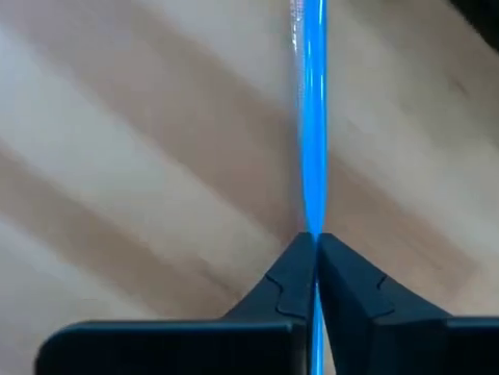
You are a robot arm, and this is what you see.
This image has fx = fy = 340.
Say the depth of the point at [402, 190].
11.5 centimetres
Give the 3D distance separating the point at [402, 190] and the point at [200, 296].
7.9 centimetres
How far off is the thin blue utensil at [312, 125] from whoever took this picture?
11.0 centimetres
Estimate depth: the point at [323, 101].
10.9 centimetres
From where this photo was taken, how far away is the point at [27, 192]?
10.9 centimetres
Report the depth value at the point at [243, 241].
11.4 centimetres
What's the camera depth reading for the point at [411, 170]?
11.4 centimetres
Along the viewing direction, how far away is the point at [176, 283]?
11.4 centimetres
